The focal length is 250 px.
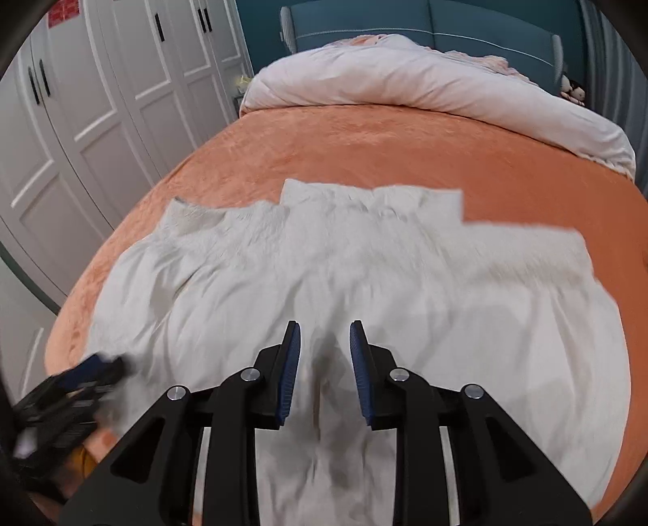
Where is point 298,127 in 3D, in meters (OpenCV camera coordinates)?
(-0.072, -0.380, 0.622)

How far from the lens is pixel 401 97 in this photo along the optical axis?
64.2cm

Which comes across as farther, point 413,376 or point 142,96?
point 142,96

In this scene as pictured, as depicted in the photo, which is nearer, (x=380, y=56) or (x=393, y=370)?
(x=393, y=370)

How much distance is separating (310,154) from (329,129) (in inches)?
5.95

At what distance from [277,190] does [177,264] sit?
235 millimetres

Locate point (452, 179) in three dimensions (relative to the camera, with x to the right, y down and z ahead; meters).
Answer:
(0.220, -0.144, 0.370)

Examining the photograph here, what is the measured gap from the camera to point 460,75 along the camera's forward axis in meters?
0.506

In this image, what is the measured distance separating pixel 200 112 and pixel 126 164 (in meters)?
0.657

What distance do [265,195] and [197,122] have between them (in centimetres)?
136.8

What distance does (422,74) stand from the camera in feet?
1.821

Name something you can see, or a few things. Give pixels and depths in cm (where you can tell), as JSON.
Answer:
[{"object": "blue headboard", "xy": [405, 20]}, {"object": "rolled pale pink duvet", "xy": [425, 81], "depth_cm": 56.2}]

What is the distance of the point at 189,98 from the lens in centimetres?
112.4

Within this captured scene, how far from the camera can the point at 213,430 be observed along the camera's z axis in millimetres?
51

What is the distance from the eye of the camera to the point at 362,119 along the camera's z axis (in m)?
0.610

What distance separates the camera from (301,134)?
0.574m

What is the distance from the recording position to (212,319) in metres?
0.184

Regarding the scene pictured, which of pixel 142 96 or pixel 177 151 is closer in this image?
pixel 142 96
